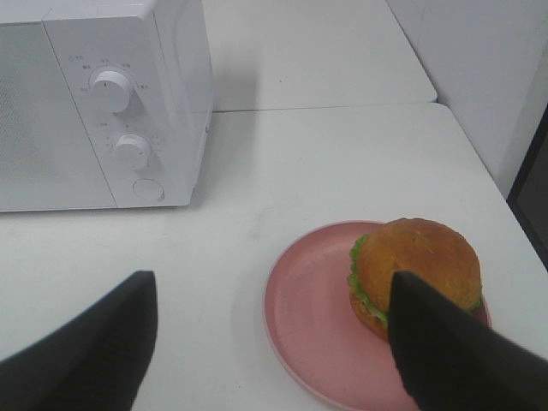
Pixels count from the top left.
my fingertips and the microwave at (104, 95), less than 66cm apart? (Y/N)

Y

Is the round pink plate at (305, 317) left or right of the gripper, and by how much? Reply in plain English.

To line the gripper up with the round pink plate at (305, 317), it needs to move 3.6cm to the right.

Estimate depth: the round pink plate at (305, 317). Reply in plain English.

The depth at the round pink plate at (305, 317) is 42.7cm.

